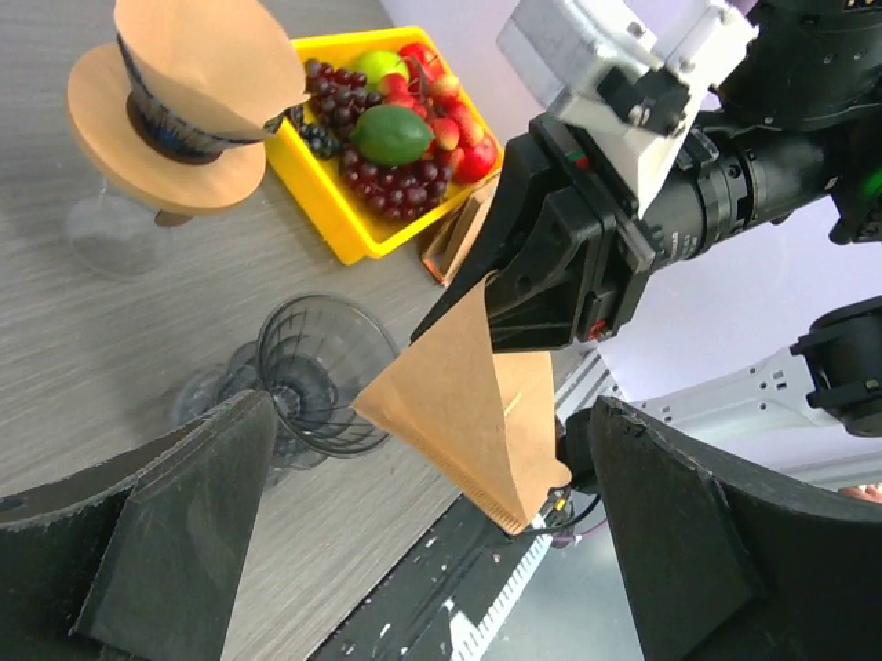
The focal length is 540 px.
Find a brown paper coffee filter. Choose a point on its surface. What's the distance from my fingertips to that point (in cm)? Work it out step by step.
Where the fingertips would meet: pixel (430, 399), depth ≈ 14.9 cm
Brown paper coffee filter: pixel (473, 406), depth ≈ 23.1 cm
Forward = object depth - fingertip depth = 23.1 - 14.9 = 8.2 cm
Right of the fingertips ≈ 1.7 cm
Down from the fingertips ≈ 1.3 cm
Distance = √(forward² + right² + down²) = √(8.2² + 1.7² + 1.3²) = 8.5 cm
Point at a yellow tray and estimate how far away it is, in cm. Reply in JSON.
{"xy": [356, 234], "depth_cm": 54.4}
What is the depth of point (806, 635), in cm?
6.6
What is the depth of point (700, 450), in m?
0.098
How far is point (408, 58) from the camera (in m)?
0.715
